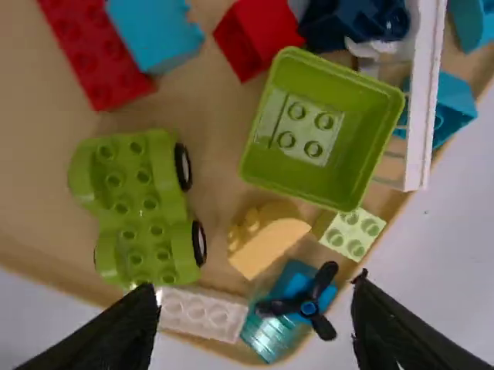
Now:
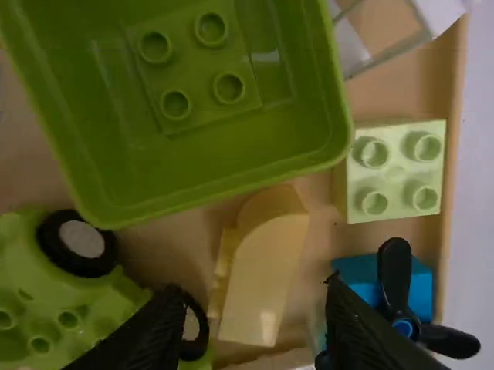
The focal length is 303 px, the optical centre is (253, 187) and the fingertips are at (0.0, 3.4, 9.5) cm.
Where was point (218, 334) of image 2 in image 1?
[228, 259]
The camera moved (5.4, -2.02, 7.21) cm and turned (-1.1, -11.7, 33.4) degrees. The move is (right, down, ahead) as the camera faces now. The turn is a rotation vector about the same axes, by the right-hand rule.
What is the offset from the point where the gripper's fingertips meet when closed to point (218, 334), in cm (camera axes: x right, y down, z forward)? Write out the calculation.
Same point in image 1: (228, 259)
Lens distortion: small
Corrected for the turn = (228, 259) rotated by (1.1, 11.7, -33.4) degrees = (330, 239)
Parallax in x = 330 − 218 = 112 px
Pixels from centre = 330 − 253 = 77 px
Depth = (focal length × move right − pixels from centre × move ahead) / parallax = (303 × 5.4 − 77 × 7.21) / 112 = (1636.2 − 555.17) / 112 = 1081.03 / 112 = 9.7 cm
Right of the camera = (x − centre x) × depth / focal length = (218 − 253) × 9.7 / 303 = -1.1 cm
Down from the camera = (y − centre y) × depth / focal length = (334 − 187) × 9.7 / 303 = 4.7 cm
From the fingertips = (right, down, depth) − fingertips = (-1.1, 4.7, 9.7) − (0.0, 3.4, 9.5) = (-1.1, 1.3, 0.2) cm
Between the fingers? maybe
